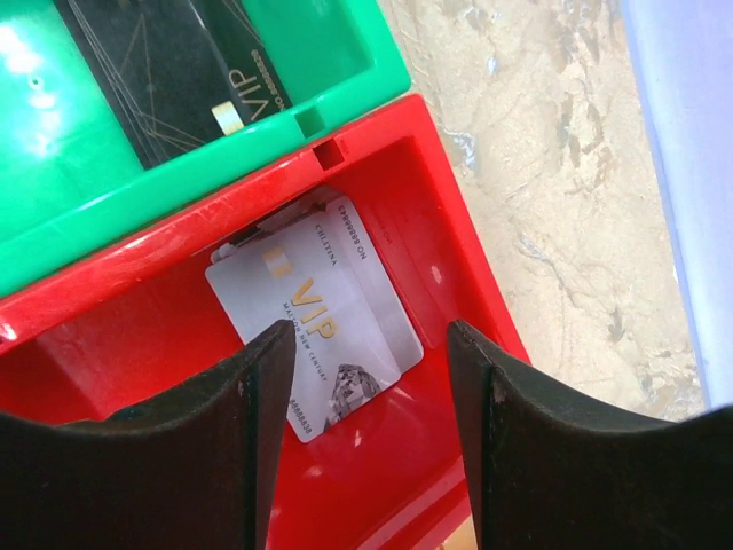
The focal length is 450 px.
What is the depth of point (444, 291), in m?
0.17
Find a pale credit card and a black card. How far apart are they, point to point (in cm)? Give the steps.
Pale credit card: at (316, 274), depth ≈ 18.6 cm
Black card: at (184, 71), depth ≈ 16.6 cm
Gap across the image ≈ 8.9 cm
Depth gap = 18.6 − 16.6 = 2.0 cm
Distance = √(gap across the image² + depth gap²) = √(8.9² + 2.0²) = 9.1 cm
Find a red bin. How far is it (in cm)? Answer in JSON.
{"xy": [131, 321], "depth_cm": 17.1}
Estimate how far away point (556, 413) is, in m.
0.07
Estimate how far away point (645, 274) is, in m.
0.30
